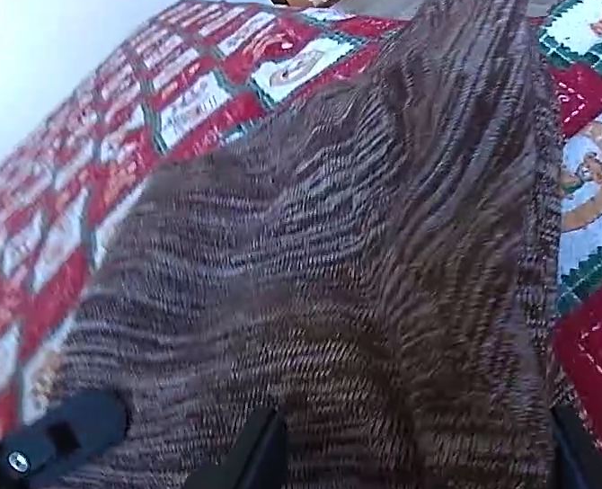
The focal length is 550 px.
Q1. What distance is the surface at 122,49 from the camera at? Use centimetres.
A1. approximately 126.6 cm

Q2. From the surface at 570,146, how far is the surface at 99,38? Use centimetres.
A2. approximately 245.9 cm

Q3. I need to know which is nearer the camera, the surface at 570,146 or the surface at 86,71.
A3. the surface at 570,146

